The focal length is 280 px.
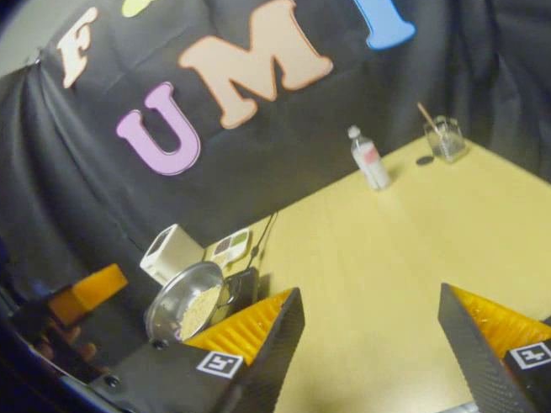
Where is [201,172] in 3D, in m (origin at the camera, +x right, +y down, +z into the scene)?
(-0.256, -0.120, 0.887)

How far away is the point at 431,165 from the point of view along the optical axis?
2.054 ft

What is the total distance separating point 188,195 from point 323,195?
480 millimetres

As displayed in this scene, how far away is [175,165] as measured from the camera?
88.1 cm

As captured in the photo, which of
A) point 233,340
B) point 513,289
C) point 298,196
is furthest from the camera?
point 298,196

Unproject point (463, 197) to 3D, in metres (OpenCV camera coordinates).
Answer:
(0.383, -0.015, 0.459)

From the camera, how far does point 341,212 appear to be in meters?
0.707

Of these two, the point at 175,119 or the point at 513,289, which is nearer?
the point at 513,289

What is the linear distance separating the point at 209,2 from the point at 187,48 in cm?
16.9

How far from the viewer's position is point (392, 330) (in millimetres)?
340

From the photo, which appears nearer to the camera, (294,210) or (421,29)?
(421,29)

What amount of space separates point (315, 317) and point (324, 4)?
0.856 meters

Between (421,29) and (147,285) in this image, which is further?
(147,285)

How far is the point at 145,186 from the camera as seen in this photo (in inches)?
35.37

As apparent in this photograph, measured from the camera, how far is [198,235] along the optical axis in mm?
1034

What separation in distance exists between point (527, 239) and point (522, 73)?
0.702 meters

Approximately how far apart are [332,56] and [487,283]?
0.724m

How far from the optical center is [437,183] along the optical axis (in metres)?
0.548

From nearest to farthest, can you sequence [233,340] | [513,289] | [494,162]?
1. [233,340]
2. [513,289]
3. [494,162]

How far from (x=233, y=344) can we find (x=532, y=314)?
1.185 feet

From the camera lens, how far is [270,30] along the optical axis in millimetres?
603

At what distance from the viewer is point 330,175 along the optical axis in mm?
866

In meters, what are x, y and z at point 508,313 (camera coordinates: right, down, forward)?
(0.098, 0.061, 0.080)
